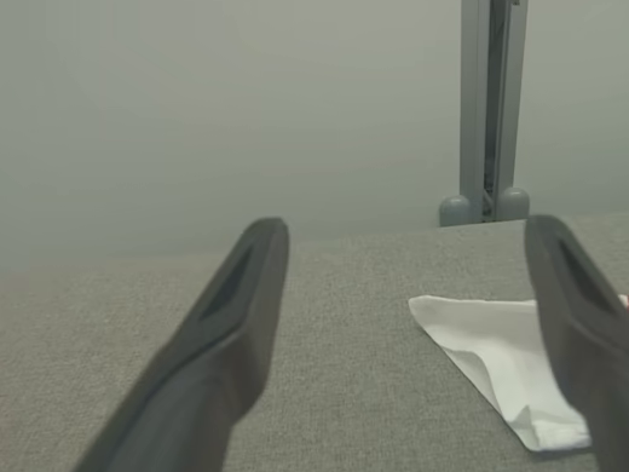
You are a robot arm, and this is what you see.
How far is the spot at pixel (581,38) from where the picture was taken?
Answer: 61.2 centimetres.
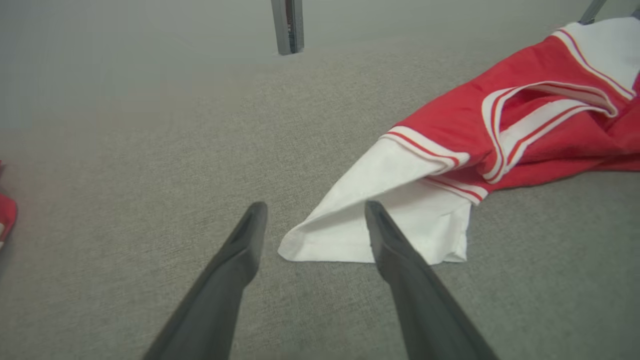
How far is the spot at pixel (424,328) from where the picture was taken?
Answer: 5.7 centimetres.
